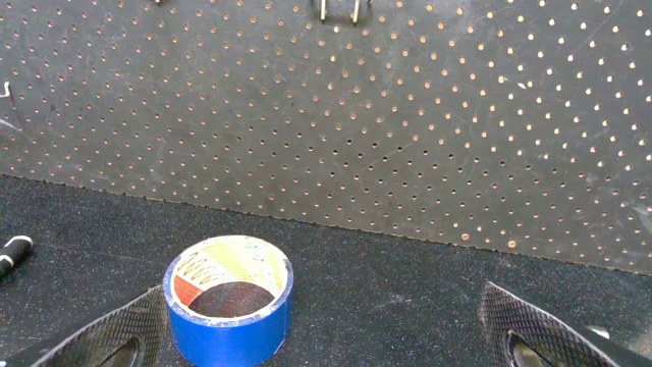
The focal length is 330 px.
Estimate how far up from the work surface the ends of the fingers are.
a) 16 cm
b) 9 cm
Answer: a
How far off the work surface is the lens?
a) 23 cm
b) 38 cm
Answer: a
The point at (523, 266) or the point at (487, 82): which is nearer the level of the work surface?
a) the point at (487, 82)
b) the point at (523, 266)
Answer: b
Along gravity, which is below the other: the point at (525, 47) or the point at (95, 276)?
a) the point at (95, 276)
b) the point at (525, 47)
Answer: a
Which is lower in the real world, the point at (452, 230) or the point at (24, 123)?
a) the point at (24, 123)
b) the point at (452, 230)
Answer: b
